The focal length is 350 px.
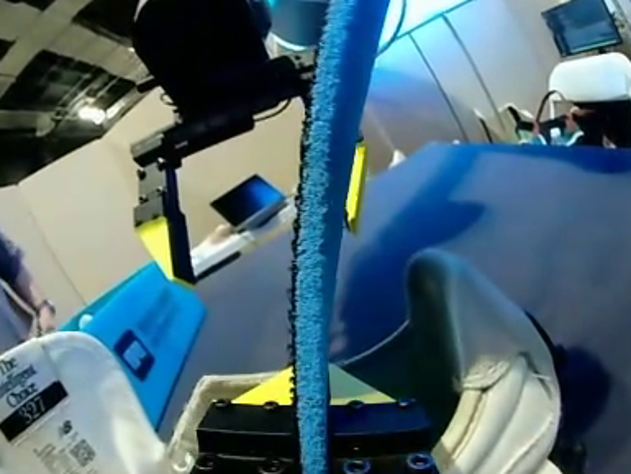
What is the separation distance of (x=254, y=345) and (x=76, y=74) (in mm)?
6157

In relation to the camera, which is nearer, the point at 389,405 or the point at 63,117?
the point at 389,405

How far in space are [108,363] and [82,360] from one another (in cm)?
1.1

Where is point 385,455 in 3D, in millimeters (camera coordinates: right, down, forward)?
(17, 52, 70)

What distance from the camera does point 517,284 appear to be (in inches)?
9.47

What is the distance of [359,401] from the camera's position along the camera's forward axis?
87 mm

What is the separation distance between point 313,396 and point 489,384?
4.8 cm

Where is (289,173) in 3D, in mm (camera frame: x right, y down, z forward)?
(-175, -425, 2282)

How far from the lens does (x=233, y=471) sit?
0.209 feet

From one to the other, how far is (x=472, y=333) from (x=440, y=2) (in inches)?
69.17

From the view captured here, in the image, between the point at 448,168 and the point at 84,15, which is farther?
the point at 84,15

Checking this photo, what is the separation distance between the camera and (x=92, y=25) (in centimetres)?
359.4

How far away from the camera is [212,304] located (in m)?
0.66

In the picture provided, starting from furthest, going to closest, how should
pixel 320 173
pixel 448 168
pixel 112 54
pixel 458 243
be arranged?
pixel 112 54
pixel 448 168
pixel 458 243
pixel 320 173

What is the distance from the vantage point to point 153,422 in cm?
32.2

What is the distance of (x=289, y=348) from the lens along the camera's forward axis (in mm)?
354

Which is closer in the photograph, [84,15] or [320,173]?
[320,173]

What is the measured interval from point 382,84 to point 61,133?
20.168 ft

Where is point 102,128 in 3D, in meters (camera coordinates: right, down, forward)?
(-4.212, -2.130, 5.693)

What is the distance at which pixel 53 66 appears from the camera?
3653 mm

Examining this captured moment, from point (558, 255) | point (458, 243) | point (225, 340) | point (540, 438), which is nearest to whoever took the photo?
point (540, 438)

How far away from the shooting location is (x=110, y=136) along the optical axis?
2258 millimetres

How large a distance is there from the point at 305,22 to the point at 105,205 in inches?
96.32
